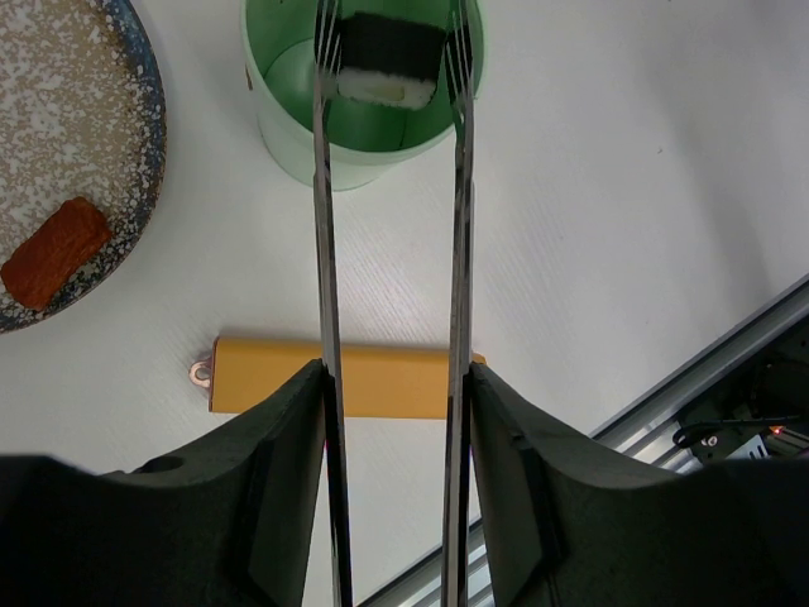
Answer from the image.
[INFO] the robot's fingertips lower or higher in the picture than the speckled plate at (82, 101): lower
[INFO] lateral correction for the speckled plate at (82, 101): left
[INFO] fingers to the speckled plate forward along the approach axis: 8.4 in
